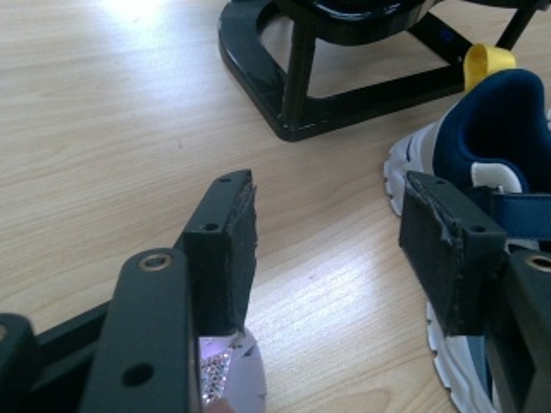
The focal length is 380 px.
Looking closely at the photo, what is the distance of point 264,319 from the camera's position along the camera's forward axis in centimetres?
21.0

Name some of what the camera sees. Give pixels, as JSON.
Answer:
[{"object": "sandal", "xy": [228, 379]}]

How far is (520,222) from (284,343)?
5.18 inches

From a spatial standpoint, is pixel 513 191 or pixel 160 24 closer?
pixel 513 191

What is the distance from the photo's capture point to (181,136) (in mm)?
287

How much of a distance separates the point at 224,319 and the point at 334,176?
20.6cm

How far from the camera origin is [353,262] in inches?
9.28

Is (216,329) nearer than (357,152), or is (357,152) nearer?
(216,329)

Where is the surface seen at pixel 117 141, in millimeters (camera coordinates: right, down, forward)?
(-113, -47, 278)

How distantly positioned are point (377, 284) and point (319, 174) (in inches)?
3.66

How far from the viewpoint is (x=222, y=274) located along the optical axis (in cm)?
8.2

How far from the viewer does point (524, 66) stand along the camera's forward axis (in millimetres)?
407

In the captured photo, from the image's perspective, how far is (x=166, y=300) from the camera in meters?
0.066

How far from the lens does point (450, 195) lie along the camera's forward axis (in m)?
0.093

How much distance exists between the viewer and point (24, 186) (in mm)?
248

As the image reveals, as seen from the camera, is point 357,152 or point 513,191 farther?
point 357,152

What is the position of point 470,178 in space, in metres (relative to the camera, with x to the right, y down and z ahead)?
(0.101, -0.015, 0.184)

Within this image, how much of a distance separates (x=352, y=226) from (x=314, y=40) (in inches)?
4.87
